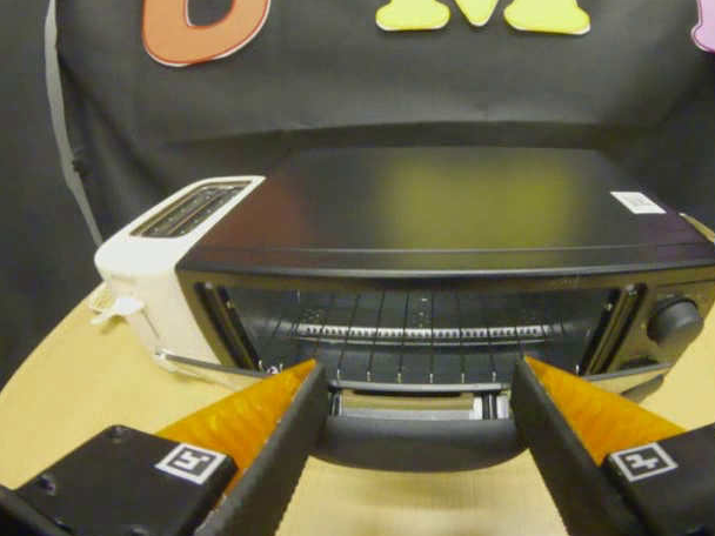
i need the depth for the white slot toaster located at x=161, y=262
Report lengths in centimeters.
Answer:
Maybe 25.5 centimeters.
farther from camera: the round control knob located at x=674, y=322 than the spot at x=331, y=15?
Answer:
no
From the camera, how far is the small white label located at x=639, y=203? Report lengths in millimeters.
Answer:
Its depth is about 200 millimeters.
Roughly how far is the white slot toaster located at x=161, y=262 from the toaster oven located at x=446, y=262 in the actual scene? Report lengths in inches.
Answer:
Roughly 7.9 inches in a straight line.
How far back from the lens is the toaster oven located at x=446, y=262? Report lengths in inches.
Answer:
Around 6.8 inches.
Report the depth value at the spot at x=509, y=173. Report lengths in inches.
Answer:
Close to 10.5 inches.
